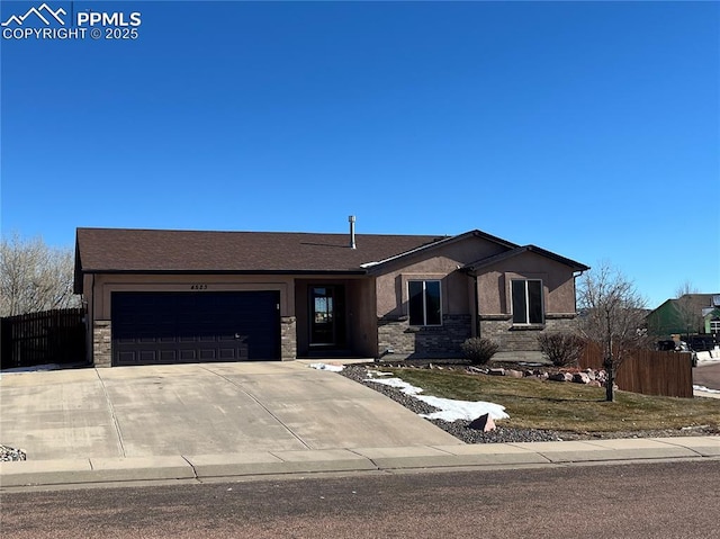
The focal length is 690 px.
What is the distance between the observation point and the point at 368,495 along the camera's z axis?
788cm

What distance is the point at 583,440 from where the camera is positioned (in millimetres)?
12164

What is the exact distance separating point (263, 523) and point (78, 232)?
1900cm

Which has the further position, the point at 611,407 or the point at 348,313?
the point at 348,313

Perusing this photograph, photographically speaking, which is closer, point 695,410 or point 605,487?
point 605,487

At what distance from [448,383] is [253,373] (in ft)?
15.9

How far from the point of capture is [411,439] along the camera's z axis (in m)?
11.8

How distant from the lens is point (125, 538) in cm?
593

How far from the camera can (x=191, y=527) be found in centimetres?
635

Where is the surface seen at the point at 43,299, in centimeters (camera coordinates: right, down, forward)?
(-1673, 161, 3672)

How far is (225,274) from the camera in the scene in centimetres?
2052

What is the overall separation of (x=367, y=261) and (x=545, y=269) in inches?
229

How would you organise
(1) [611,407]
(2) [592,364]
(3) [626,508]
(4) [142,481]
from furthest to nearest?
(2) [592,364]
(1) [611,407]
(4) [142,481]
(3) [626,508]

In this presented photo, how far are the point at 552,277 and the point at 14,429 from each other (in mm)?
16560

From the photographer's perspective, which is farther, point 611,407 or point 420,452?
point 611,407

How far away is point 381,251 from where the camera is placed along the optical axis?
24.7 meters

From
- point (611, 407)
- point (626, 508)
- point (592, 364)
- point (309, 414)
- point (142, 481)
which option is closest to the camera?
point (626, 508)

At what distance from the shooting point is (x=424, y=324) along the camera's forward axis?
21906 mm

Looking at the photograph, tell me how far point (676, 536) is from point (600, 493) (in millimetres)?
1905

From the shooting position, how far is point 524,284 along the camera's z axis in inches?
883

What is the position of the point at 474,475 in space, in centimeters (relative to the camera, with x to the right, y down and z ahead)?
(152, 275, 927)

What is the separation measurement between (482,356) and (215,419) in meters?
10.2

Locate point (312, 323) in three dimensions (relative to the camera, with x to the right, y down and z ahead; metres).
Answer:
(-1.59, 1.80, 23.16)
